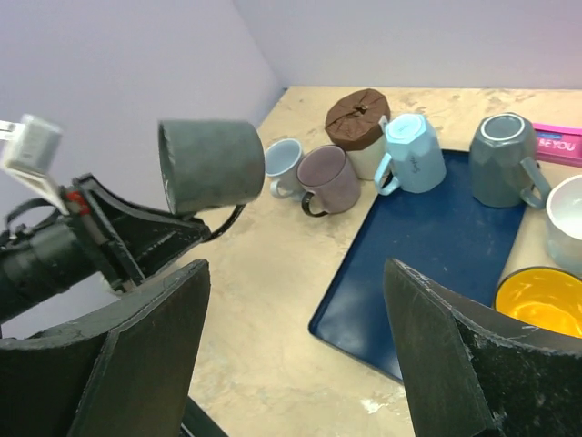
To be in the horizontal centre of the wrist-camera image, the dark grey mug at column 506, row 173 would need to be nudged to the left.
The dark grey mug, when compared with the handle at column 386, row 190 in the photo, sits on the right.
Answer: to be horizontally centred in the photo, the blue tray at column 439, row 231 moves left.
